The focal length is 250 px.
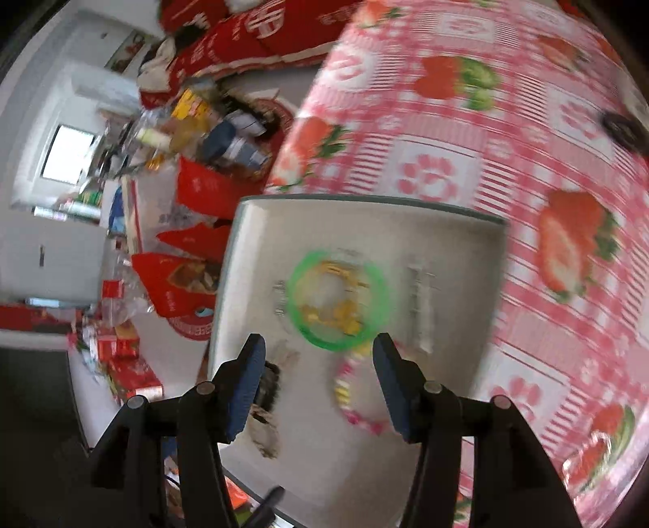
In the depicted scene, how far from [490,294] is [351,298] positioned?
9.8 centimetres

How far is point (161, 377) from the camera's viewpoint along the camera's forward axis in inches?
57.36

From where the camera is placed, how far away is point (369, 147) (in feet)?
0.627

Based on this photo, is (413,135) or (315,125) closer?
(413,135)

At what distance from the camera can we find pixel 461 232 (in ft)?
0.462

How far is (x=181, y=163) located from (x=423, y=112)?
16.19 inches

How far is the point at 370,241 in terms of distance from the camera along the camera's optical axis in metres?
0.178

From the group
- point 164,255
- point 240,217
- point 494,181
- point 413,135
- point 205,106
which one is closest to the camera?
point 494,181

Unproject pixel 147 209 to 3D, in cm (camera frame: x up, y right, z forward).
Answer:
(18.5, -46.7, 54.7)

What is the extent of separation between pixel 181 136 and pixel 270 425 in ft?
2.019

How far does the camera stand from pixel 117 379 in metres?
1.286

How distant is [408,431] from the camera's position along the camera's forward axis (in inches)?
2.54

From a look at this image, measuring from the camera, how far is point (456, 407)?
62 millimetres

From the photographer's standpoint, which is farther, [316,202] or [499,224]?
[316,202]

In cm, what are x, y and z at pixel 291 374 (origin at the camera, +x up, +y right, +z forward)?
(-8.3, -2.4, 20.3)

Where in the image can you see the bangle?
(339, 301)

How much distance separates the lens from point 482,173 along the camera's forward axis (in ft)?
0.463

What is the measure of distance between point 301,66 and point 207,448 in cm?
146.8
